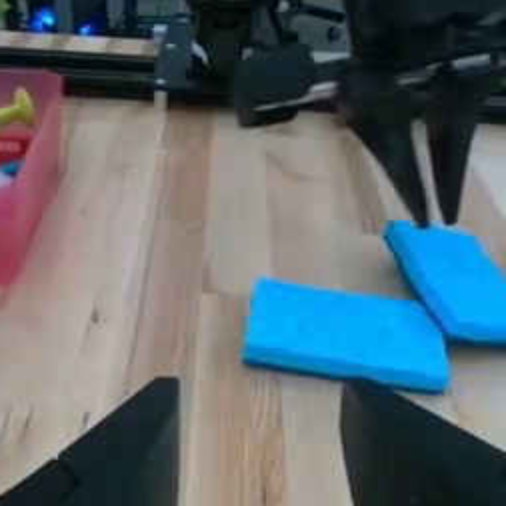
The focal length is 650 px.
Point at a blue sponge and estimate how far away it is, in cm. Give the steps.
Location: (325, 333)
Edges: (248, 320), (444, 350)
Size in the image = sqrt((444 - 248)^2 + (350 - 320)^2) = 198 px
Actual size: about 10.3 cm
Distance from the camera = focal length * actual size / size in the image = 650 * 10.3 / 198 = 33.8 cm
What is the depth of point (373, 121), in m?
0.34
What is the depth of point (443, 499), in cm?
7.0
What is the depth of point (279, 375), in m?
0.34
